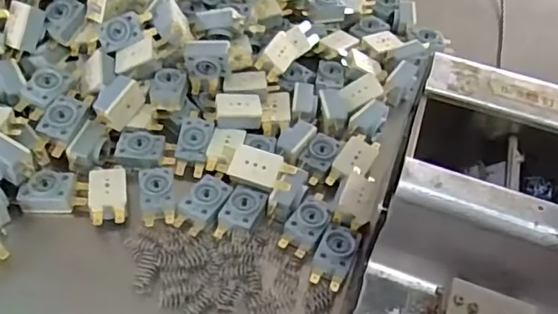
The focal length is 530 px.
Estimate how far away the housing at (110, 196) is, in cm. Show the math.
Edges: (100, 168), (100, 225)
Actual span ≈ 4.2 cm
Span in the image = 225 - 168 = 57 px
Depth = focal length · actual span / span in the image = 530 · 4.2 / 57 = 39.1 cm
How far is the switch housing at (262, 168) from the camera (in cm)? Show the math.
Edges: (233, 155), (295, 173)
Actual span ≈ 5.0 cm
Span in the image = √((295 - 233)² + (173 - 155)²) = 65 px
Depth = focal length · actual span / span in the image = 530 · 5.0 / 65 = 40.8 cm
